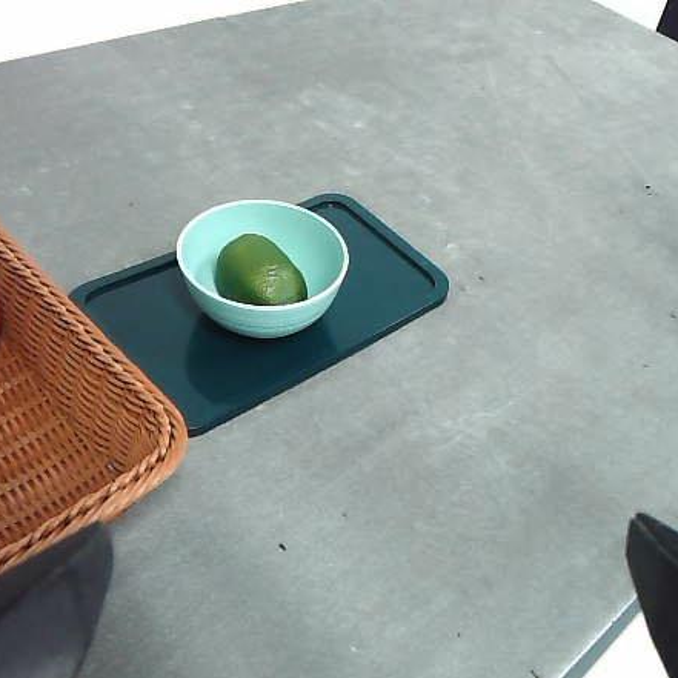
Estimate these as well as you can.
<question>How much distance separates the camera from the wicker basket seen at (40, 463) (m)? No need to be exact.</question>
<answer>The wicker basket seen at (40, 463) appears at a camera distance of 0.42 m.</answer>
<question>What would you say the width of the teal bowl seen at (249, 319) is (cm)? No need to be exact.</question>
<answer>Width-wise, the teal bowl seen at (249, 319) comes in at 12 cm.</answer>
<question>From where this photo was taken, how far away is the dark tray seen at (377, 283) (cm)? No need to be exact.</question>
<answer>The dark tray seen at (377, 283) sits 58 cm from the camera.</answer>
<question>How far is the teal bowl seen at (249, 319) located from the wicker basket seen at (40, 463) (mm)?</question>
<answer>A string stretched from the teal bowl seen at (249, 319) to the wicker basket seen at (40, 463) would measure 159 mm.</answer>
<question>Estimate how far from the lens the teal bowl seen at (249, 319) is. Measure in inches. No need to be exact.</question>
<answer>The distance from the camera to the teal bowl seen at (249, 319) is 19 in.</answer>
